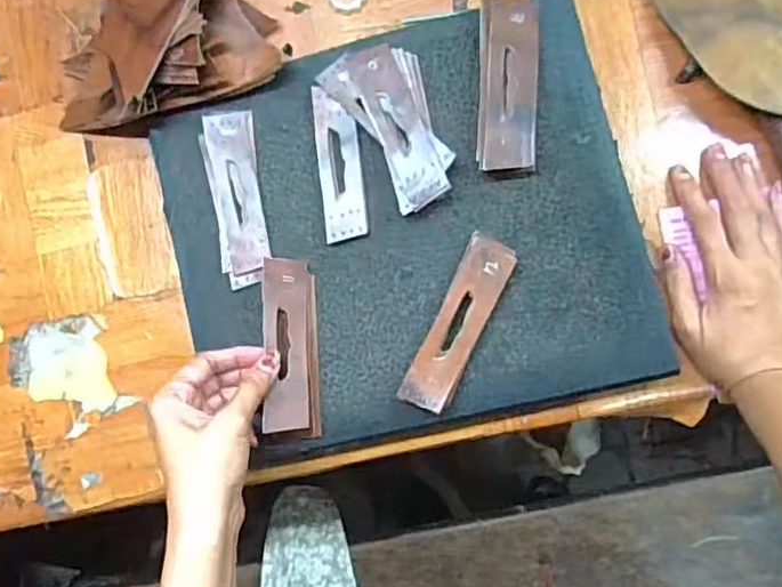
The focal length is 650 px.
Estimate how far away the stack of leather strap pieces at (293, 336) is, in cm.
48.2
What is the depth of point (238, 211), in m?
0.50
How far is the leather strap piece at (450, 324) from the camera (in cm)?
46.7
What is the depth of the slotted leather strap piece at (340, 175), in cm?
48.6
